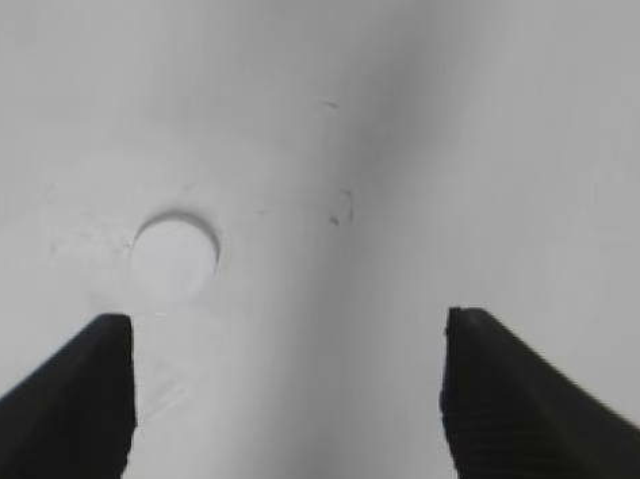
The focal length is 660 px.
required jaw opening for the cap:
4.2cm
